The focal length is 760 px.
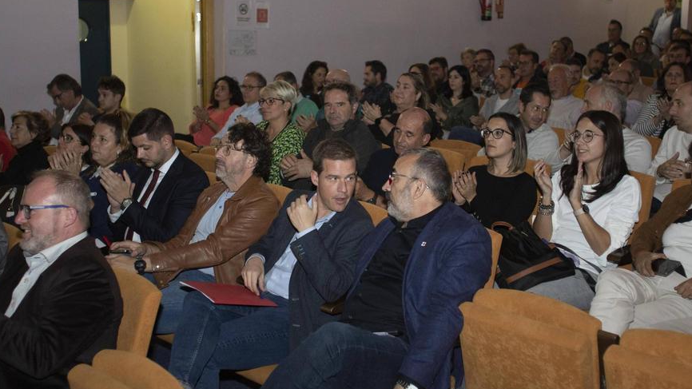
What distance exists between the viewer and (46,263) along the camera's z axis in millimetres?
2572

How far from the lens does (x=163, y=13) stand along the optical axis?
9.82 metres

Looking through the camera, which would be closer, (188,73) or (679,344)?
(679,344)

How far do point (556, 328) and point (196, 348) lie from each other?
141cm

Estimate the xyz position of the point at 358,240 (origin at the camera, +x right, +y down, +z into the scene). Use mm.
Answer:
(50, 183, 3073)

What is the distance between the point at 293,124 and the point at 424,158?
8.60 ft

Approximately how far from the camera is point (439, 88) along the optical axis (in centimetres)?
908

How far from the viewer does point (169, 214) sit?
12.9 ft

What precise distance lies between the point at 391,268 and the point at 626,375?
3.21 ft

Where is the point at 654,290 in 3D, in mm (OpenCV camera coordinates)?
(1320, 410, 3271)

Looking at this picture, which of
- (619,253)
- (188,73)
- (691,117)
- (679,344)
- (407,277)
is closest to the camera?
(679,344)

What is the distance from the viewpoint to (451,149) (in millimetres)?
5358

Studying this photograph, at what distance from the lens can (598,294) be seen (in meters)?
3.14

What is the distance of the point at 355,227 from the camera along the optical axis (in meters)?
3.09

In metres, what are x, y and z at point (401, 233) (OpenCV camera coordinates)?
(0.21, 0.15, 2.90)

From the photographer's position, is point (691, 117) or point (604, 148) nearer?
point (604, 148)

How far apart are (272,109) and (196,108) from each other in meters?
2.35

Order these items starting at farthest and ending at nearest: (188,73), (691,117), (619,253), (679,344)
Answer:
(188,73) → (691,117) → (619,253) → (679,344)

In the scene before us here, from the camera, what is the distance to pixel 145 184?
13.7 feet

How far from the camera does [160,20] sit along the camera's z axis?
9.88 m

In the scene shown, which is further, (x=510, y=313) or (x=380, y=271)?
(x=380, y=271)

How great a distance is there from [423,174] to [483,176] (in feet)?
4.42

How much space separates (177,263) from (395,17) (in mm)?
8048
